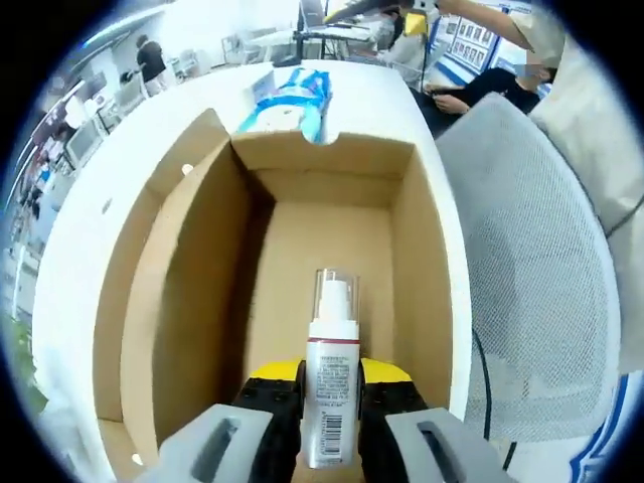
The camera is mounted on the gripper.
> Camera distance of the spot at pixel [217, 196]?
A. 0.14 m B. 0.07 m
A. 0.14 m
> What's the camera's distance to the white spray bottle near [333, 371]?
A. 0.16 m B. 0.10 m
B. 0.10 m
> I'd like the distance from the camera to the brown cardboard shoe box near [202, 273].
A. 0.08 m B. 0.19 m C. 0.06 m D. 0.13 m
D. 0.13 m
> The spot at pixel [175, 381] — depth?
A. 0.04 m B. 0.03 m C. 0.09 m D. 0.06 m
C. 0.09 m
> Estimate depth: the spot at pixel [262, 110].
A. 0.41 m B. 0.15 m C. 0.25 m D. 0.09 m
C. 0.25 m
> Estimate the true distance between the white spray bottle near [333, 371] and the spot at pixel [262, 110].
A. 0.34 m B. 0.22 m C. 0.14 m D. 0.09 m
A. 0.34 m
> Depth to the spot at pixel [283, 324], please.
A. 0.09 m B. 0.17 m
B. 0.17 m
